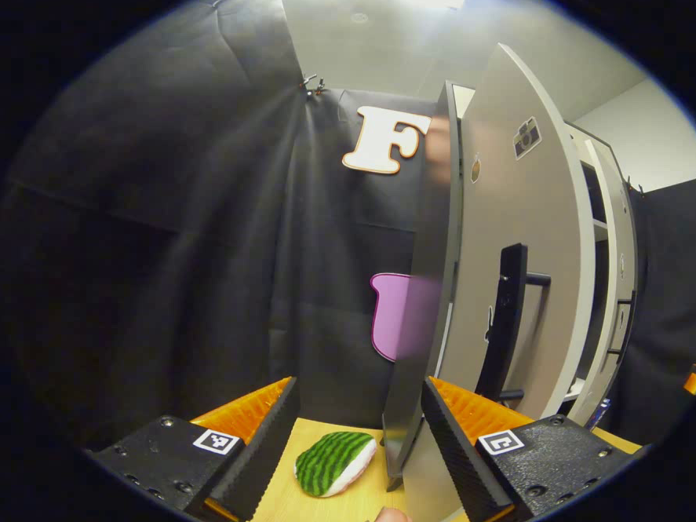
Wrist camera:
Q: Can you tell me whether the point at (178, 317) or the point at (333, 295) is closer to the camera?
A: point at (178, 317)
Q: Please determine how far apart the point at (178, 317) and the point at (443, 166) are. Report lengths in centimetres. Number only.
A: 55.9
Q: How distant is the point at (241, 96) from the point at (390, 214)? Report lengths in centimetres. Number only.
A: 52.7
Q: Of the point at (443, 166) and the point at (390, 214), which sits deeper in the scene?
A: point at (390, 214)
Q: Work out how far the point at (323, 193) is from the camera's viewpoint. Report lengths in centimetres. Number only.
A: 71.7
